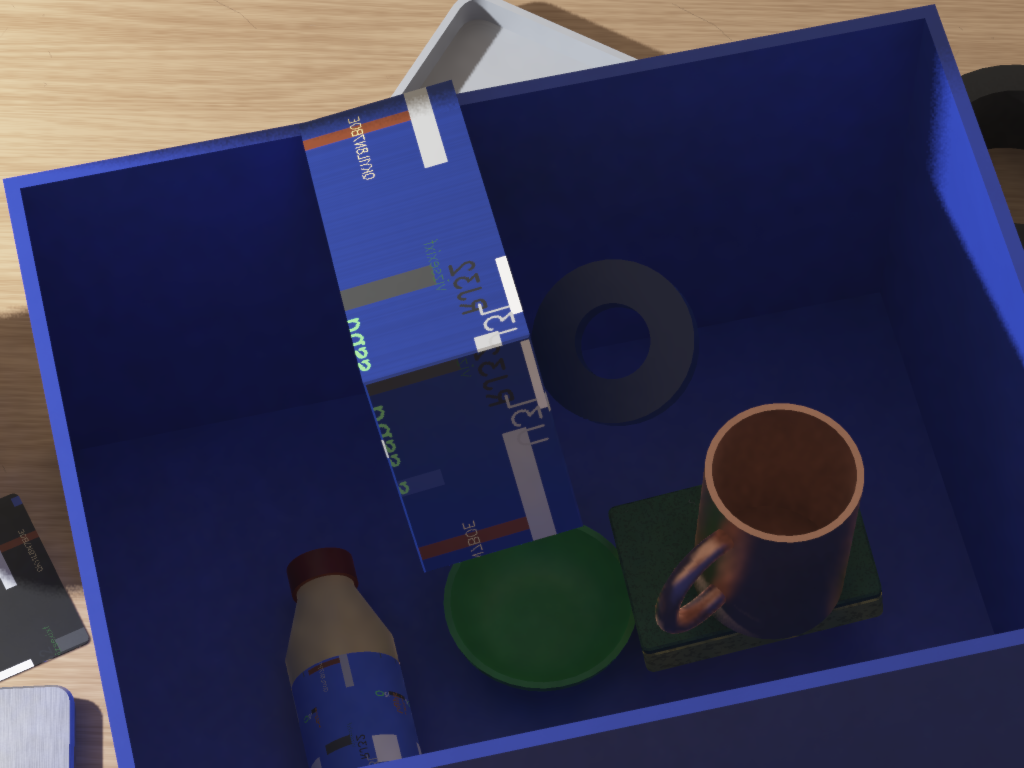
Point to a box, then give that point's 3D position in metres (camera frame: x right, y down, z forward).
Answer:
(438, 327), at (-0.028, -0.022, 1.453)

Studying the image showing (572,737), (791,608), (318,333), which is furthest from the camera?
(318,333)

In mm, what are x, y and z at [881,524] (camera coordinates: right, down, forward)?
(168, 64, 1719)

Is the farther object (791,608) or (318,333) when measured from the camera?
(318,333)

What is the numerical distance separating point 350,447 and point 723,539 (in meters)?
0.252

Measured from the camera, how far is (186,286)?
1.642 m

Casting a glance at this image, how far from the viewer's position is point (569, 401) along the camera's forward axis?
1.577 meters

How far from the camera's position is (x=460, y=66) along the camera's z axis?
1.850m

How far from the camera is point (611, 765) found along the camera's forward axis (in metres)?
1.453

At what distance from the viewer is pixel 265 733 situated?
65.50 inches

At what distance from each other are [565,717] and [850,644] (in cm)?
13.3

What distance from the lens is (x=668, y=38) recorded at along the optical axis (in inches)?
73.34

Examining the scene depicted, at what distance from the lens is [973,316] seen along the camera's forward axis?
5.299ft

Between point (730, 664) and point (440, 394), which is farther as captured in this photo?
point (730, 664)

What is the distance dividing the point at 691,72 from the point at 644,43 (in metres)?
0.272

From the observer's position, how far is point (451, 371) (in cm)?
144.2

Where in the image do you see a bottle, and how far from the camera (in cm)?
(344,669), 162.6 cm

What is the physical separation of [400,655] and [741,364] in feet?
0.718

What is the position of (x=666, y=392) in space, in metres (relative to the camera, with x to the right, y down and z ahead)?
(0.064, 0.004, 1.571)
